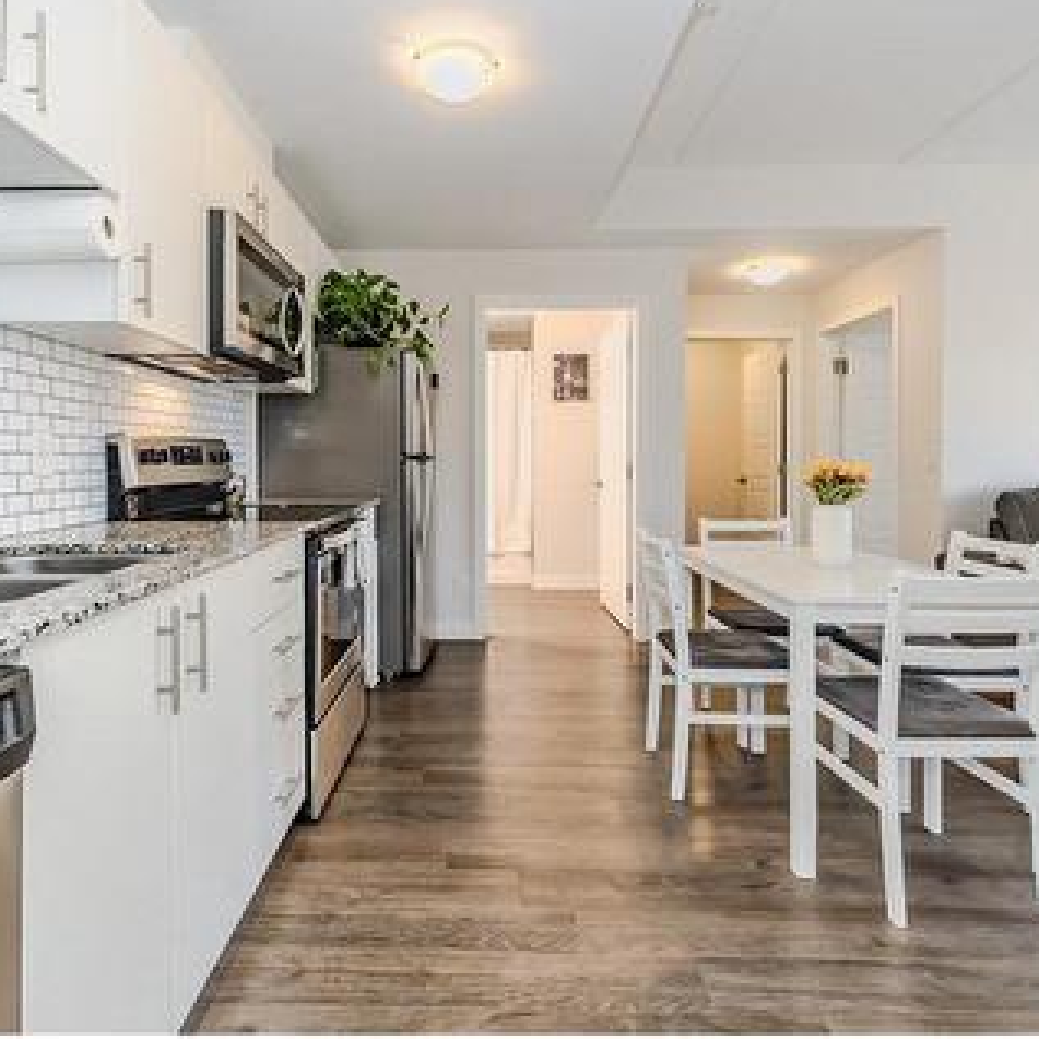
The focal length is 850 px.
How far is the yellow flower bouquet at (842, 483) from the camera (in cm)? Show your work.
Edge pixels: (804, 482), (869, 482)
True size ~ 21.5 cm
Size in the image = 869 - 804 = 65 px
Distance from the camera = focal length * true size / size in the image = 850 * 21.5 / 65 = 281.2 cm
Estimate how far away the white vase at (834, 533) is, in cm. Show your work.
Edge pixels: (832, 504), (832, 564)
True size ~ 19.6 cm
Size in the image = 564 - 504 = 60 px
Distance from the camera = focal length * true size / size in the image = 850 * 19.6 / 60 = 277.7 cm
